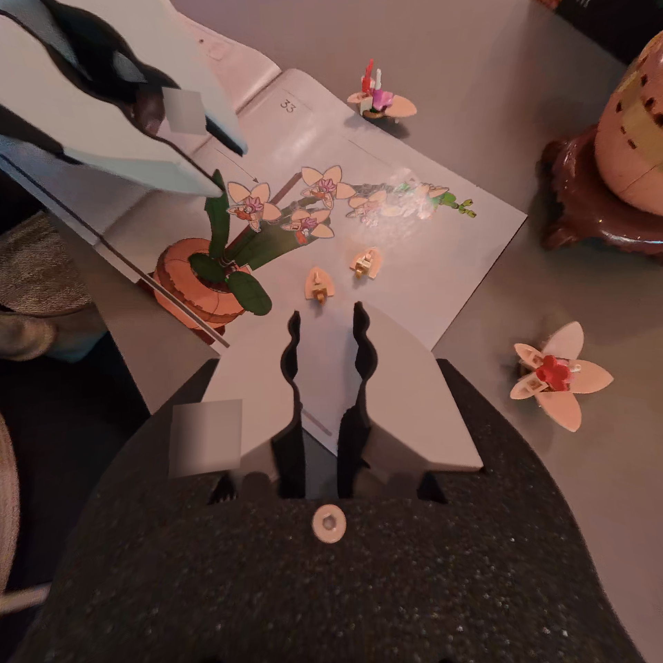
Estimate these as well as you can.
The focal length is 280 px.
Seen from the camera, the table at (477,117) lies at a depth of 0.19m.
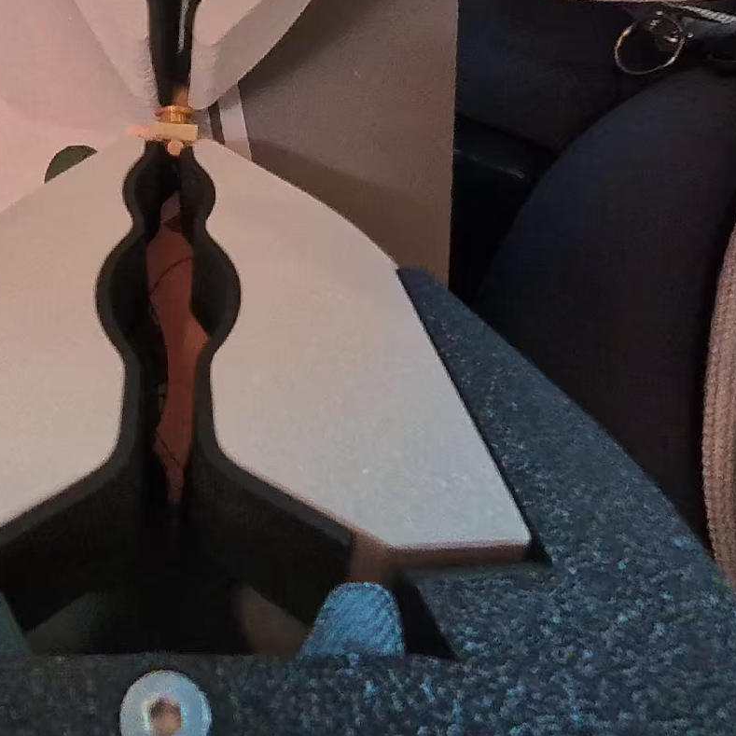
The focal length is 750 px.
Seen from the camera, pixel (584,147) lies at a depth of 0.29m.
